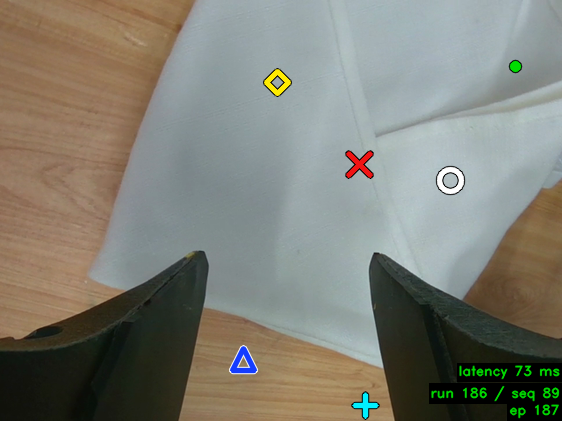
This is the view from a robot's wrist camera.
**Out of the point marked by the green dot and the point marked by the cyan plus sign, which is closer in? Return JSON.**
{"result": "point marked by the green dot"}

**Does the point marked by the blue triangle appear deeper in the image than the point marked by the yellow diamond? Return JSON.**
{"result": true}

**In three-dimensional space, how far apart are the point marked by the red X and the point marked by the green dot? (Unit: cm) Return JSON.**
{"result_cm": 11.6}

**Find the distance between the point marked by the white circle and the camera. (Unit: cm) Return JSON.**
{"result_cm": 22.4}

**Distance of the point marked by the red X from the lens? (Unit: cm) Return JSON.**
{"result_cm": 21.1}

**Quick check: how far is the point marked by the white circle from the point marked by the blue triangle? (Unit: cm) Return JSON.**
{"result_cm": 16.3}

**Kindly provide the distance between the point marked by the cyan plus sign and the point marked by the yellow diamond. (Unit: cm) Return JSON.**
{"result_cm": 21.9}

